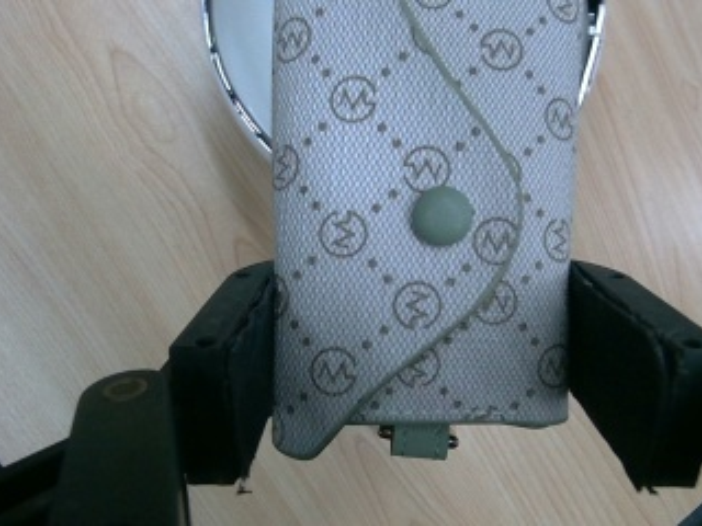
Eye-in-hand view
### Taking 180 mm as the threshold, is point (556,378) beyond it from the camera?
No

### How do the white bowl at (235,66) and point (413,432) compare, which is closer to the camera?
point (413,432)

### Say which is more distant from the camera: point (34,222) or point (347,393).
point (34,222)

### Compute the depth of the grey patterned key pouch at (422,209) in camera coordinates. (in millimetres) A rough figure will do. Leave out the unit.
82

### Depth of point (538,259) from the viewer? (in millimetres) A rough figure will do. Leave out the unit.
83

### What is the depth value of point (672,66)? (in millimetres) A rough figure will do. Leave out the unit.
274

